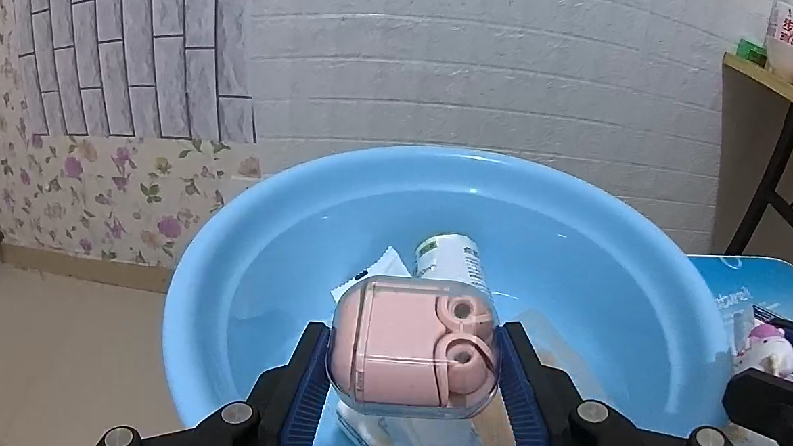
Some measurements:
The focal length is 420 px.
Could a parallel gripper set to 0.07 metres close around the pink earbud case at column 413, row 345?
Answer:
Yep
